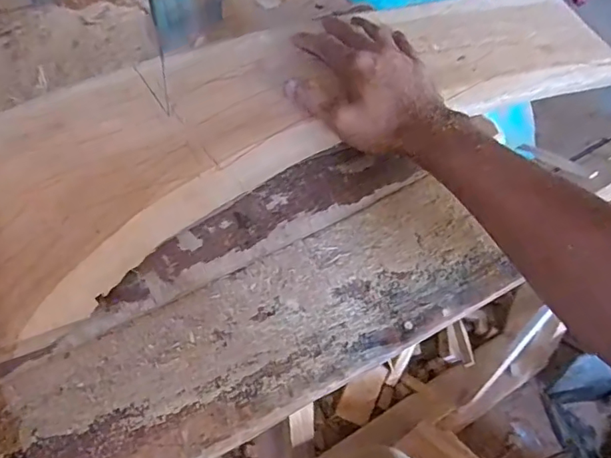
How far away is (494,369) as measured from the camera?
124.2 cm

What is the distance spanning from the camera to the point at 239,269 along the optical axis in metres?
0.410

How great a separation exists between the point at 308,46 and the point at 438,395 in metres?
0.973

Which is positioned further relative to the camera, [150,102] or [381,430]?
[381,430]

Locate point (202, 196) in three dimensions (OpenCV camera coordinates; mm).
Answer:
(-85, -26, 407)

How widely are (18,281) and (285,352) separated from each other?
0.203 metres

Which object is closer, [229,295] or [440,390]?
[229,295]

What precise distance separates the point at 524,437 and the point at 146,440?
1.119 meters

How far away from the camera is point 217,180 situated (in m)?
0.418

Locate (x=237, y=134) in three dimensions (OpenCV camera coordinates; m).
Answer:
(-0.061, -0.083, 0.445)

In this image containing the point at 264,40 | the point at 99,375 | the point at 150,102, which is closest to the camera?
the point at 99,375

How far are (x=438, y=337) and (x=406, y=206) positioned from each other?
81.6cm

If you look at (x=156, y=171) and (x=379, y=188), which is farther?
(x=379, y=188)

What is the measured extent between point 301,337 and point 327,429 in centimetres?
81.7

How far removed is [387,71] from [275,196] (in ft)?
0.477

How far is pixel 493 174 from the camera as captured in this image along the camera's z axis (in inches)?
15.86

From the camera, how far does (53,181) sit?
15.02 inches

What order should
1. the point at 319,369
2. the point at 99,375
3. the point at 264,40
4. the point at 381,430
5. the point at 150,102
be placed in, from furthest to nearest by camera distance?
the point at 381,430 > the point at 264,40 > the point at 150,102 > the point at 319,369 > the point at 99,375

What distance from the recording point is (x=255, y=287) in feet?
1.337

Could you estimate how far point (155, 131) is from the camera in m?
0.426

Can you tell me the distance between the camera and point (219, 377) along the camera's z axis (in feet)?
1.197

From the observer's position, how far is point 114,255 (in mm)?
366

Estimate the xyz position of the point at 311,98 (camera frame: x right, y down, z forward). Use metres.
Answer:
(0.004, -0.117, 0.462)
